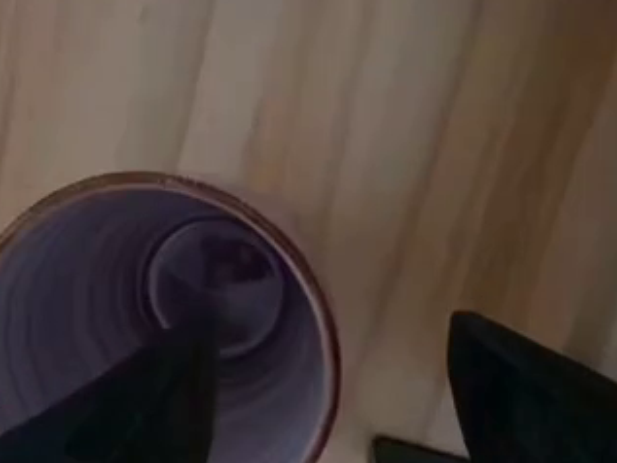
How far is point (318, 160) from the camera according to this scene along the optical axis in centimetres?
22.7

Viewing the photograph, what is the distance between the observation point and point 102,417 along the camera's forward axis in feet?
0.219

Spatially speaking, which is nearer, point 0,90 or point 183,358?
point 183,358

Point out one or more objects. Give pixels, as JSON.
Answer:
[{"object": "lavender mug", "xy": [117, 300]}]

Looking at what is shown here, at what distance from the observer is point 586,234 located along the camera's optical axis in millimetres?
227

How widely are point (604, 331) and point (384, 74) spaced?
12.2cm

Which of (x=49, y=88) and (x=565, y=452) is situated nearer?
(x=565, y=452)

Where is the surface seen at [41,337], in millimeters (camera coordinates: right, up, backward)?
(-57, -23, -133)

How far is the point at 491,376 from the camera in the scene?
9.0 cm

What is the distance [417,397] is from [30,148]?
17.0 centimetres

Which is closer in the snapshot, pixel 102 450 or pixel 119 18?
pixel 102 450

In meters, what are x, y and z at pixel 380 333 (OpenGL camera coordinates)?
(0.026, -0.037, -0.232)

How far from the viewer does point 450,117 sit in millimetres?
225

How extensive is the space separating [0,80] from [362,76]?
0.432 ft

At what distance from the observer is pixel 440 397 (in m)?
0.234

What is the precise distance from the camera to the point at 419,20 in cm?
22.2

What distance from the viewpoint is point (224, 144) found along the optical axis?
227 millimetres

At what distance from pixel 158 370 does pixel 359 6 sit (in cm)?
17.6
